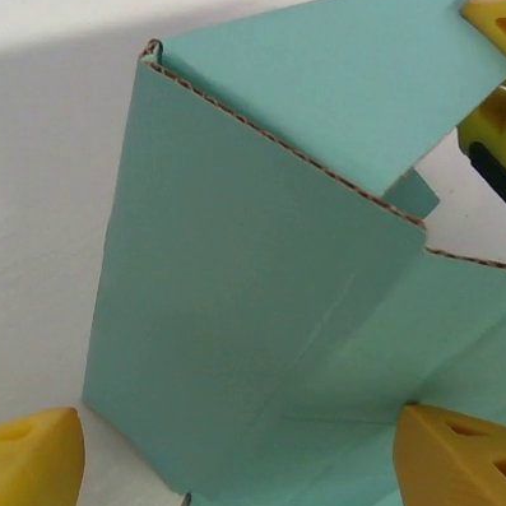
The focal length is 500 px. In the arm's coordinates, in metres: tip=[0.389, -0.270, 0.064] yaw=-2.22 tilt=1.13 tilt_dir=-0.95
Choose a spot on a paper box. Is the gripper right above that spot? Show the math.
Paper box: at (247, 274)
Where the gripper would land: (129, 475)
Error right in the image ≈ -0.016 m, ignoring height (the point only appears right of the landing spot because of the viewpoint)
Error up in the image ≈ 0.017 m
Image right, in the arm's axes = (cos(yaw), sin(yaw)) = (cos(-2.22), sin(-2.22)) = (-0.605, -0.797)
Image up, in the arm's axes = (-sin(yaw), cos(yaw)) = (0.797, -0.605)
Move = error right × image right + error up × image up = -0.016 × (-0.605, -0.797) + 0.017 × (0.797, -0.605) = (0.023, 0.002) m
New position = tip + move = (0.389, -0.270) + (0.023, 0.002) = (0.412, -0.268) m
Length of the move = √(0.023² + 0.002²) = 0.023 m
Lined up (within 0.02 m)? 0.023 ≥ 0.02, so no
